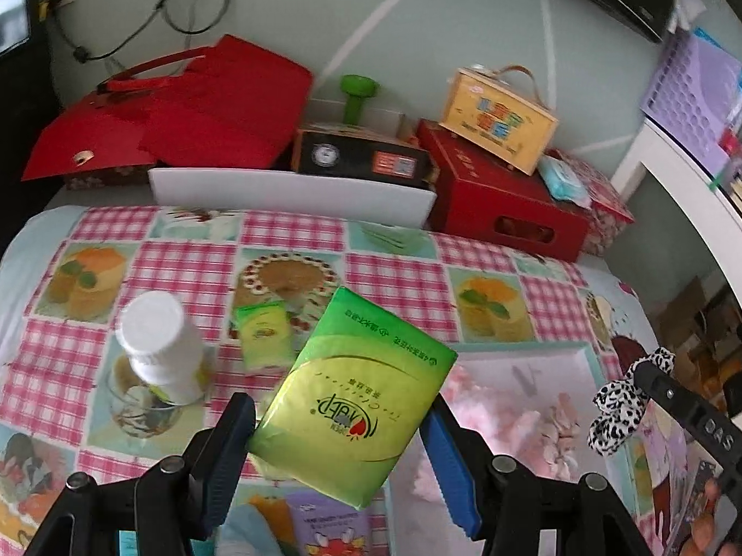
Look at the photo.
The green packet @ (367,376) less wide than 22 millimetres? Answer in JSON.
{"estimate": false}
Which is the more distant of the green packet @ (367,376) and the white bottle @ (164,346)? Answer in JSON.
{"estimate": "white bottle"}
